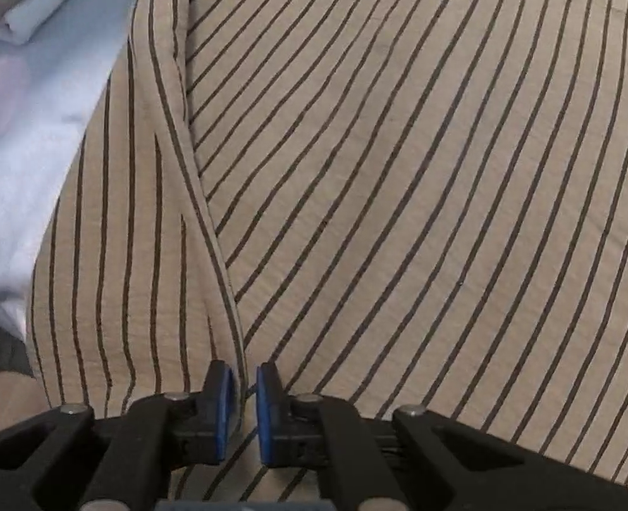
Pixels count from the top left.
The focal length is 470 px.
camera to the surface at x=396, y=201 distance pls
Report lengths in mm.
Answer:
169
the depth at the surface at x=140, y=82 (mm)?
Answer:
182
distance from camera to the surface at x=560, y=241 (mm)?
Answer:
157
